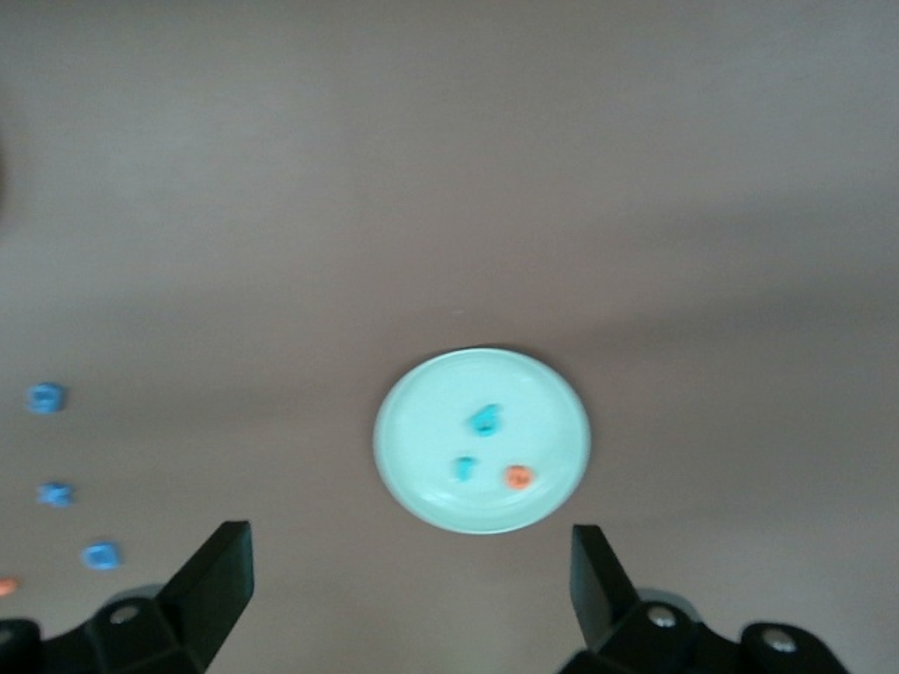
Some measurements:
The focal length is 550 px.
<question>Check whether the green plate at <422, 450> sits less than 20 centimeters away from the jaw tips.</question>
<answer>no</answer>
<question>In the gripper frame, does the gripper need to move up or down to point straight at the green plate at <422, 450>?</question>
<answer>down</answer>
